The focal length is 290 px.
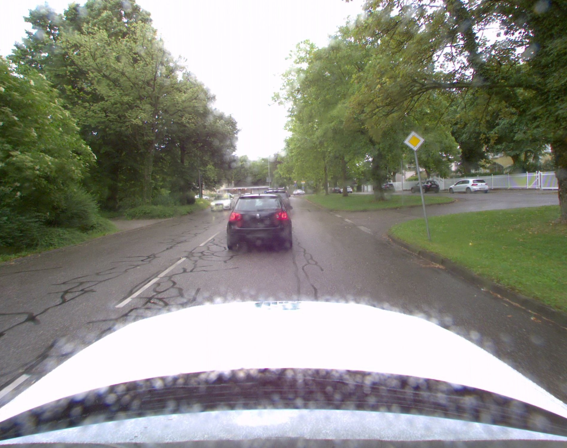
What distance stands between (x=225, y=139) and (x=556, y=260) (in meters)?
25.7

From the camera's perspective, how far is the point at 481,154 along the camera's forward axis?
38.3 metres

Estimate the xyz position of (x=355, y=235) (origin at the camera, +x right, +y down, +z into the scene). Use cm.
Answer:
(243, 34, 1006)

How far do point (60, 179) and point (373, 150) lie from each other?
659 inches

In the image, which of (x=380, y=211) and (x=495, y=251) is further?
(x=380, y=211)

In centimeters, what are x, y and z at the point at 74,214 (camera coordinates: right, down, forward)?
(-791, -37, 1078)

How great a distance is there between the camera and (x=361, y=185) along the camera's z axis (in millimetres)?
76553

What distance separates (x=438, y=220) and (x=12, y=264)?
13178 millimetres

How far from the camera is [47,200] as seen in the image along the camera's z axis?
29.6 feet

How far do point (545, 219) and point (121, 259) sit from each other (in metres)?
11.7

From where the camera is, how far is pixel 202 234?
10.7 metres

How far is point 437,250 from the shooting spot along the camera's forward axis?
6591 millimetres

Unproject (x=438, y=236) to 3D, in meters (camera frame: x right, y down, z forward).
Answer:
(4.35, 0.31, 8.49)

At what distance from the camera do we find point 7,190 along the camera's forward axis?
7516 millimetres

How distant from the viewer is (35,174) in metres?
7.58

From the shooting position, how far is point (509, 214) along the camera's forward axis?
11009 mm

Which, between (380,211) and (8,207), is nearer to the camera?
(8,207)

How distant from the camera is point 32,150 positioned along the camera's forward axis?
8.01 metres

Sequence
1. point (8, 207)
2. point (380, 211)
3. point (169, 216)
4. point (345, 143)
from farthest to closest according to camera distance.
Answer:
point (169, 216)
point (345, 143)
point (380, 211)
point (8, 207)

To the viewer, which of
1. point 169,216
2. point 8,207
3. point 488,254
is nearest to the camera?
point 488,254

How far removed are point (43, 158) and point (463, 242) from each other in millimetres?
11432

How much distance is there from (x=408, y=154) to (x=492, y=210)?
7.29 metres

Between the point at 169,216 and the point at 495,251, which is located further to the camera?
the point at 169,216
